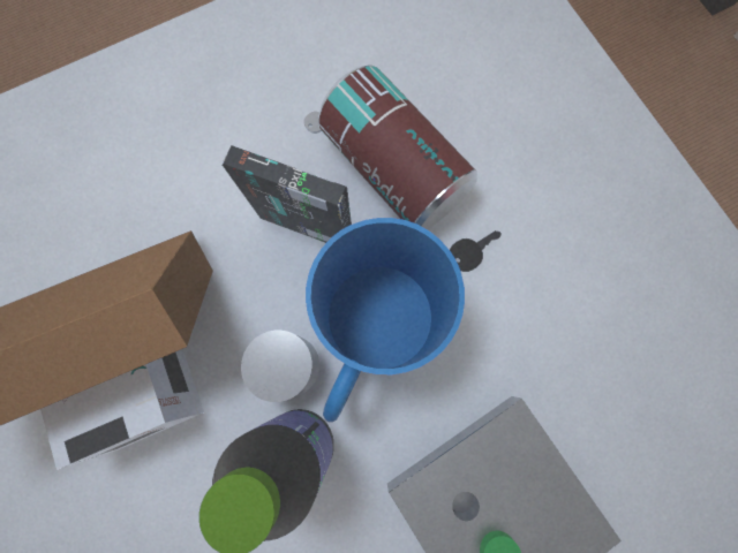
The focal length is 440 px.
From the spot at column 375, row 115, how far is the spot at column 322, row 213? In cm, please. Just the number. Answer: 8.7
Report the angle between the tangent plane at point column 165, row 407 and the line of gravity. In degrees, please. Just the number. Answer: 1
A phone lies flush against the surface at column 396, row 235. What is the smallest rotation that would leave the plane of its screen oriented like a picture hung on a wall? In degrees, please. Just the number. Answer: 0
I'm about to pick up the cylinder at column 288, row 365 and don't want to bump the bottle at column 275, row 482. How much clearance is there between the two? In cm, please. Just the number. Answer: 0.9
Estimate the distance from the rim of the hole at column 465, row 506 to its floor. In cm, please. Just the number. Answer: 1.8
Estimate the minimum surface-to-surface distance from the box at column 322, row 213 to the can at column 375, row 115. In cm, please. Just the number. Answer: 3.2
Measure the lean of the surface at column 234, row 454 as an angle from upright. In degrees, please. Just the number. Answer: 23
